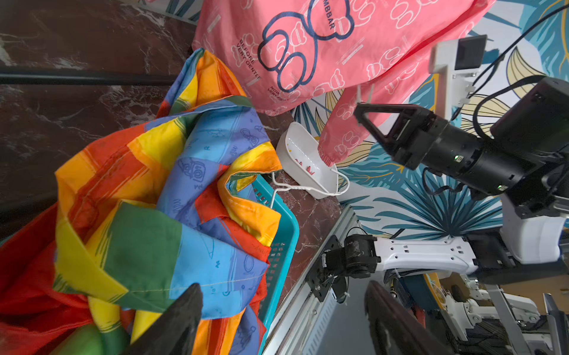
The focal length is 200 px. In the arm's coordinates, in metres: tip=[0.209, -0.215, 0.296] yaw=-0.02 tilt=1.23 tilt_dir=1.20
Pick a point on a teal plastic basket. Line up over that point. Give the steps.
Teal plastic basket: at (283, 245)
Going straight down, the gripper lands at: (133, 313)
Offset right in the picture ≈ 0.184 m
Offset up in the picture ≈ 0.102 m
Picture right, in the arm's axes = (cos(yaw), sin(yaw)) = (cos(-0.02), sin(-0.02)) = (1.000, -0.020)
Picture up, in the arm's axes = (-sin(yaw), cos(yaw)) = (0.020, 1.000)
Move = offset right × picture right + offset up × picture up = 0.184 × (1.000, -0.020) + 0.102 × (0.020, 1.000) = (0.186, 0.098) m
New position = tip + move = (0.209, -0.215) + (0.186, 0.098) = (0.395, -0.117) m
Distance to move = √(0.186² + 0.098²) = 0.210 m
Lined up already (within 0.02 m)? 0.210 ≥ 0.02, so no
